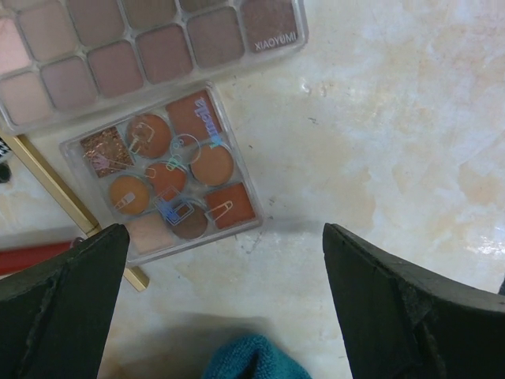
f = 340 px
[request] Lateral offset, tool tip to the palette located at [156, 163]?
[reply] left: 3.0 centimeters
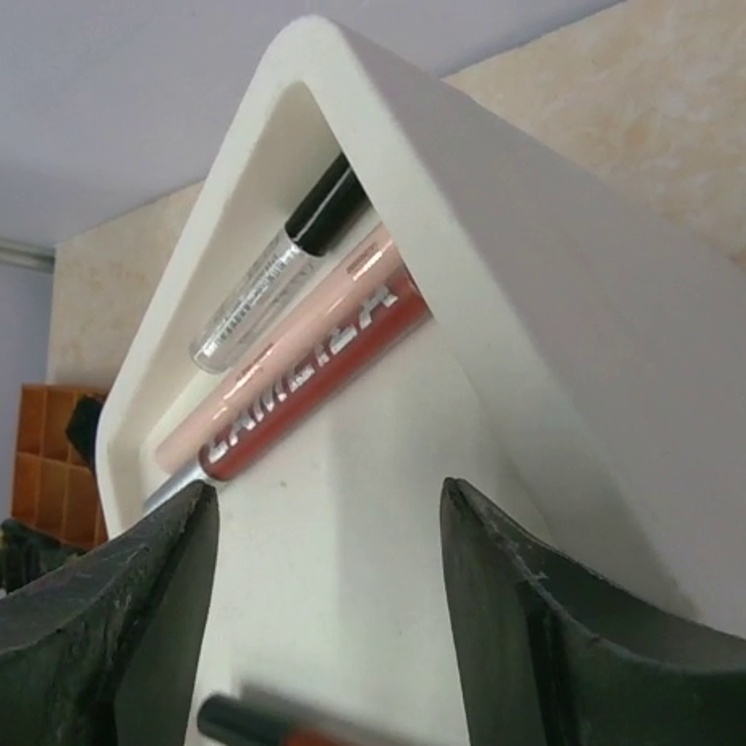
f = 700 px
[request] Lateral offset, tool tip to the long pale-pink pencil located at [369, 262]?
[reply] right: 0.9 centimeters
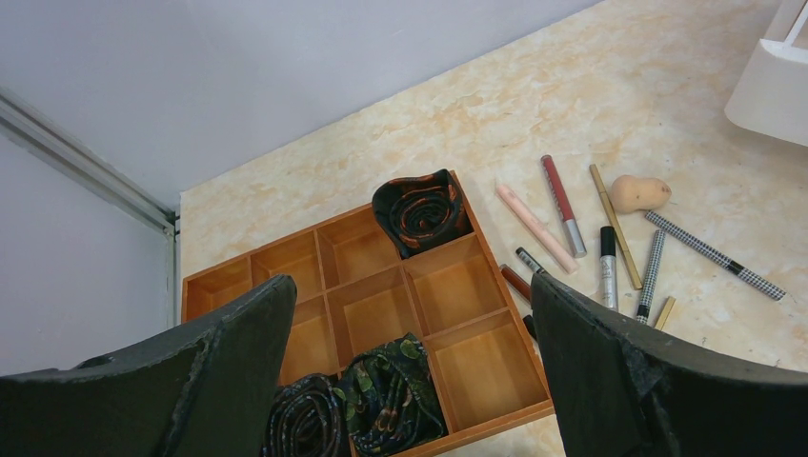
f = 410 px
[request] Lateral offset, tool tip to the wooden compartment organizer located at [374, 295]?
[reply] left: 4.0 centimeters
